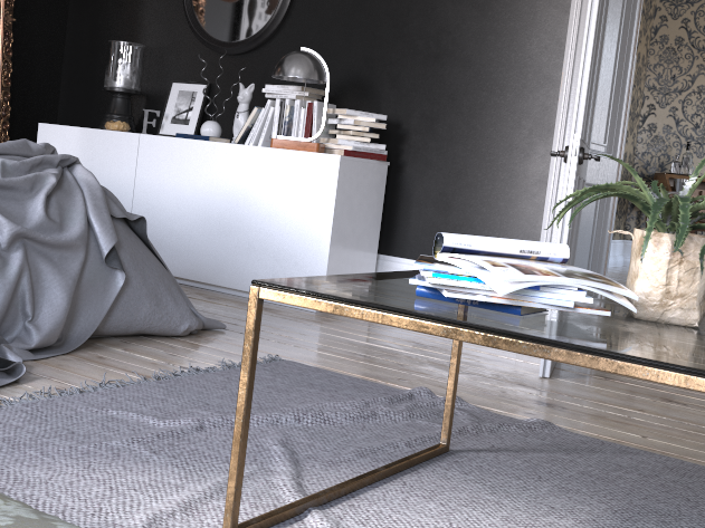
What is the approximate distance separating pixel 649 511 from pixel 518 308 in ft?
3.40

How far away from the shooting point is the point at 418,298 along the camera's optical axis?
2076mm

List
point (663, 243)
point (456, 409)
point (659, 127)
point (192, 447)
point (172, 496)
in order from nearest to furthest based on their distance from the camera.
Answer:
1. point (663, 243)
2. point (172, 496)
3. point (192, 447)
4. point (456, 409)
5. point (659, 127)

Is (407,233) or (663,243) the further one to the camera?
(407,233)

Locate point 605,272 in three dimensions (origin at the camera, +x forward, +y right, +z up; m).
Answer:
(6.04, 1.50, -0.05)

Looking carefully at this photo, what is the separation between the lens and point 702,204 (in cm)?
215

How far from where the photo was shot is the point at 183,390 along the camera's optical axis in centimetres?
336

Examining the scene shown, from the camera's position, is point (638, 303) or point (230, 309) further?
point (230, 309)

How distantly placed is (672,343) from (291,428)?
1.46 metres

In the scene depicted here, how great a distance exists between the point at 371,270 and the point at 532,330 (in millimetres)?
4057

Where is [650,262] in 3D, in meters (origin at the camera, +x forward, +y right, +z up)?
(2.16, 0.63, 0.00)

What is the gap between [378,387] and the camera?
12.4 ft

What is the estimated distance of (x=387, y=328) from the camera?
529 cm

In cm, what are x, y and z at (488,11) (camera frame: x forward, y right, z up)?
(561, 77, 143)

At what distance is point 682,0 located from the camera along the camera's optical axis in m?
12.4

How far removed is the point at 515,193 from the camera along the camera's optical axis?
5.57m

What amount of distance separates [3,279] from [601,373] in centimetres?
276

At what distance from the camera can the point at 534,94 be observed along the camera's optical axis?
550 cm

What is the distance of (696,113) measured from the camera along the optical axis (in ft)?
41.3

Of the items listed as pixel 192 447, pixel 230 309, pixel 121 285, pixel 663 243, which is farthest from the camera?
pixel 230 309

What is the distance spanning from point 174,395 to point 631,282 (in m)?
1.65

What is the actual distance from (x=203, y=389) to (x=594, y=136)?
3.14 metres
